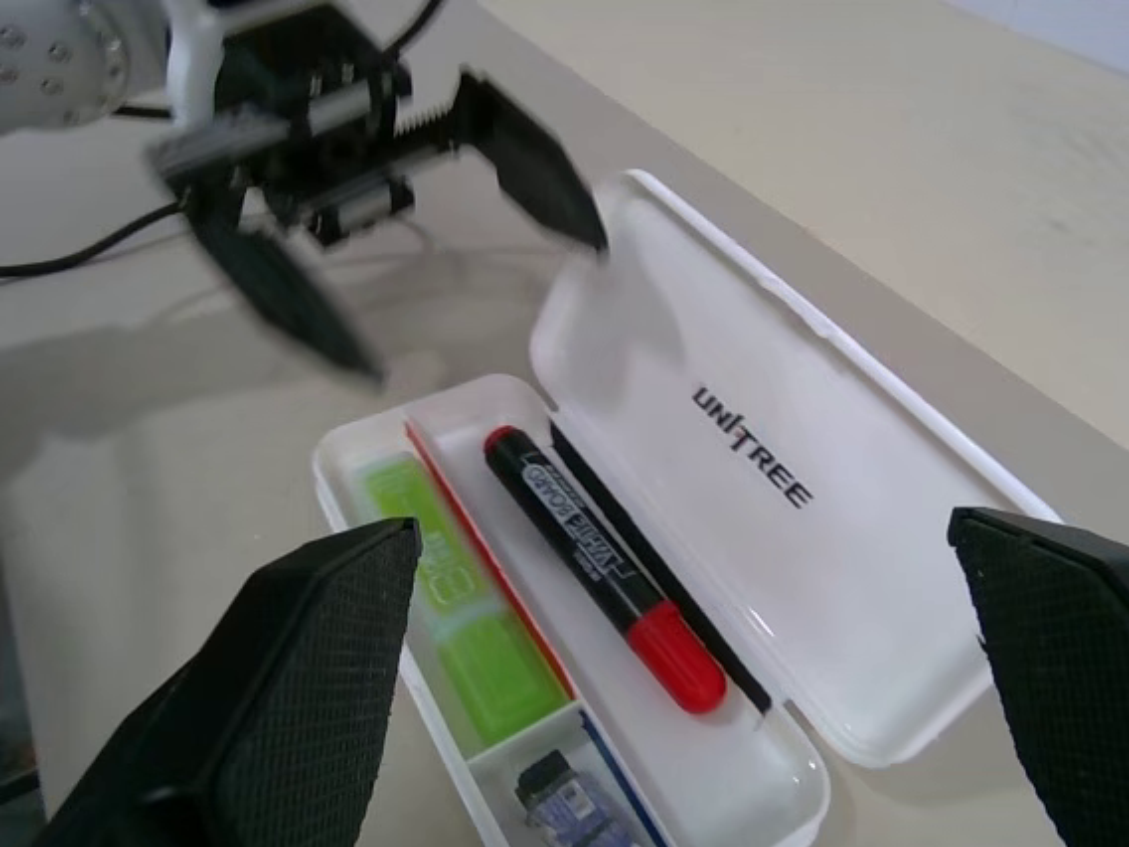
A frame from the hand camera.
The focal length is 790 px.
lens-to-green highlighter @ (497, 667) distance: 226 millimetres.
distance camera to the marker @ (643, 615): 238 millimetres.
est. distance the marker @ (643, 615) to the green highlighter @ (497, 667): 45 millimetres.
